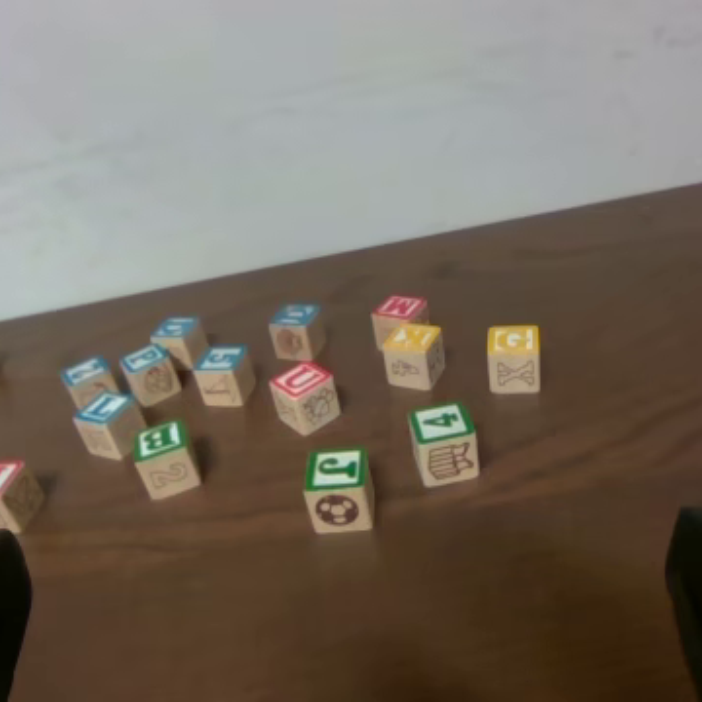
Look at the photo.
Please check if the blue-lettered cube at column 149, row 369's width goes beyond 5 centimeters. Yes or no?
no
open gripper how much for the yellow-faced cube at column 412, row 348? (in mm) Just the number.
38
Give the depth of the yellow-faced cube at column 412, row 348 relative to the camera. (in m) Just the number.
0.398
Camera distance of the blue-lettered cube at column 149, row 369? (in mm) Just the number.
442
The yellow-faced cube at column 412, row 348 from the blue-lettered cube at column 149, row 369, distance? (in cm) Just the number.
18.4
